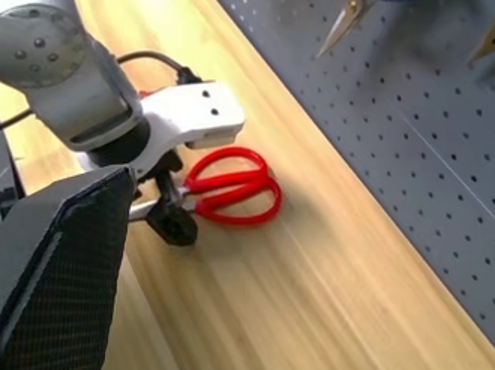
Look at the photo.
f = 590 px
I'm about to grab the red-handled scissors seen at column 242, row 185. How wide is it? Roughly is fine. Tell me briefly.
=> Approximately 90 millimetres.
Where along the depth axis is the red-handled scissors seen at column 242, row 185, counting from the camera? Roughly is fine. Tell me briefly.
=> Looks like 549 millimetres.
